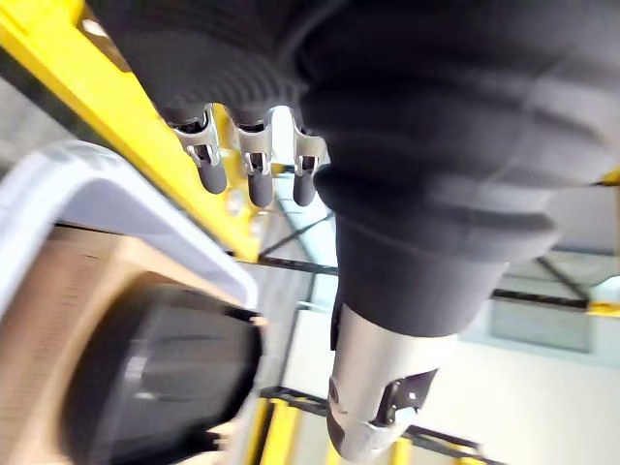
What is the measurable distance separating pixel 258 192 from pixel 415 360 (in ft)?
0.482

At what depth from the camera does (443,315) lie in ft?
0.242

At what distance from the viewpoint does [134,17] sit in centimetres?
6.1

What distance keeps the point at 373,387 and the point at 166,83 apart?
0.116 m

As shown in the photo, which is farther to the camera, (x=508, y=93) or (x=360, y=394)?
(x=360, y=394)

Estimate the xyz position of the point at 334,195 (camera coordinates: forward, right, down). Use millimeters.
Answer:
(68, 4, -11)

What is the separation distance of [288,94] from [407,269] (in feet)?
0.166

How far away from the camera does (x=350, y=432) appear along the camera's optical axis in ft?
0.401

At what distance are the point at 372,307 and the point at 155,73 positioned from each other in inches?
3.41

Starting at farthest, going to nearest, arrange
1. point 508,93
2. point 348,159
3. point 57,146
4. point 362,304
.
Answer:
point 57,146, point 362,304, point 348,159, point 508,93

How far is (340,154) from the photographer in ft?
0.211

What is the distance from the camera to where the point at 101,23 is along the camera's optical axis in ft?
0.215

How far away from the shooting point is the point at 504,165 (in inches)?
1.95

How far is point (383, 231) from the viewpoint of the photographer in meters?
0.062

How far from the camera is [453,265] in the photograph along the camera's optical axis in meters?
0.063

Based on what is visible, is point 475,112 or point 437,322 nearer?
point 475,112

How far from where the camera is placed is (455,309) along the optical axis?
0.238 feet

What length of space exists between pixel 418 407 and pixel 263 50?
0.121 meters

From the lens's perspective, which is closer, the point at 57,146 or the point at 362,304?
the point at 362,304

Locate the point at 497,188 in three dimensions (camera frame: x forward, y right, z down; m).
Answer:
(0.054, 0.033, -0.010)

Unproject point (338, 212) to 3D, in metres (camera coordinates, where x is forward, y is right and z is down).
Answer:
(0.069, 0.005, -0.007)

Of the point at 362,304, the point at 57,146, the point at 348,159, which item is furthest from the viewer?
the point at 57,146
